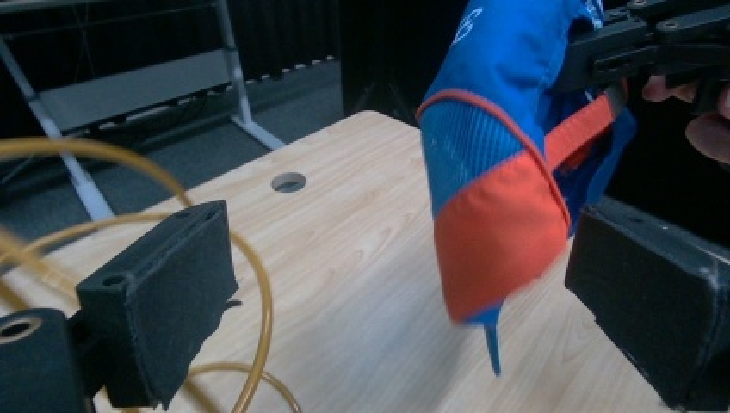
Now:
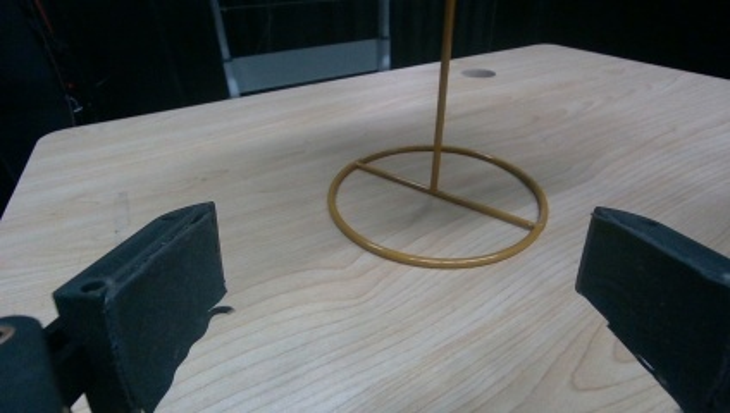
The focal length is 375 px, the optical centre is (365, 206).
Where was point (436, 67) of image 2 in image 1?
[248, 175]
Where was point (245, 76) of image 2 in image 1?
[64, 111]
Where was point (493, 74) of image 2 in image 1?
[303, 184]
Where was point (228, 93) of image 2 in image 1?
[43, 133]
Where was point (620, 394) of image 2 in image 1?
out of view
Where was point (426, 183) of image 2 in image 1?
out of view
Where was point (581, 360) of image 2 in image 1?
out of view
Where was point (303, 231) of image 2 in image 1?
out of view
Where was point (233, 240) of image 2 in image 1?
out of view
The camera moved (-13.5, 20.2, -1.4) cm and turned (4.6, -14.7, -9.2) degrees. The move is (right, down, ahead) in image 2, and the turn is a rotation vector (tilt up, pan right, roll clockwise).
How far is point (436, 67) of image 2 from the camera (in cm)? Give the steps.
Match in image 1: (248, 175)
Lens distortion: small
Corrected for the turn = (248, 175) rotated by (-4.6, 14.7, 9.2) degrees = (351, 196)
Disparity in y = 196 − 67 = 129 px
Pixels from centre = 196 − 206 = -10 px
Depth = (focal length × move down − pixels from centre × move ahead) / disparity = (375 × 20.2 − (-10) × (-1.4)) / 129 = (7575 − 14) / 129 = 7561 / 129 = 58.6 cm
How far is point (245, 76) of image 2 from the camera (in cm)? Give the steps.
Match in image 1: (64, 111)
Lens distortion: small
Corrected for the turn = (64, 111) rotated by (-4.6, 14.7, 9.2) degrees = (214, 121)
Disparity in y = 121 − 76 = 45 px
Pixels from centre = 121 − 206 = -85 px
Depth = (focal length × move down − pixels from centre × move ahead) / disparity = (375 × 20.2 − (-85) × (-1.4)) / 45 = (7575 − 119) / 45 = 7456 / 45 = 165.7 cm
